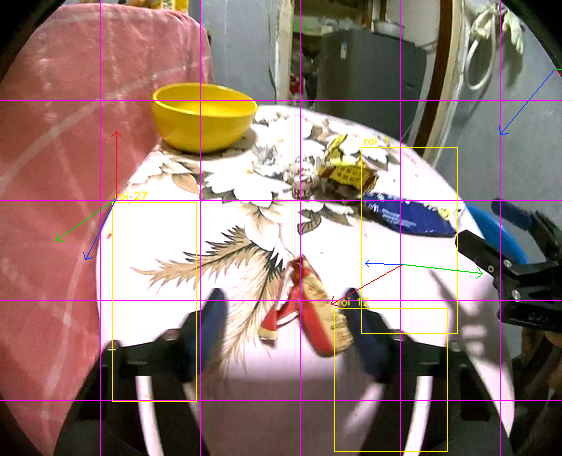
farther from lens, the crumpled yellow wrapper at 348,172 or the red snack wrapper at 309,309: The crumpled yellow wrapper.
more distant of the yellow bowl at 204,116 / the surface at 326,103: The surface at 326,103.
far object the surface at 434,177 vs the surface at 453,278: The surface at 434,177.
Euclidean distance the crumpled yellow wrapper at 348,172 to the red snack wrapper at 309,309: 13 cm.
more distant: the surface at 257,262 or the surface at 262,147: The surface at 262,147.
